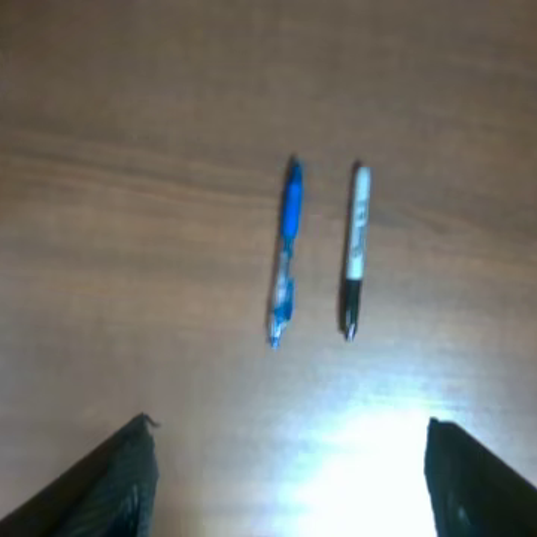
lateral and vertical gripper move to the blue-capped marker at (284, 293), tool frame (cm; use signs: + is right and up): [-1.0, -10.5]
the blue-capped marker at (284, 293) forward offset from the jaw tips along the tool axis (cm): 26.4
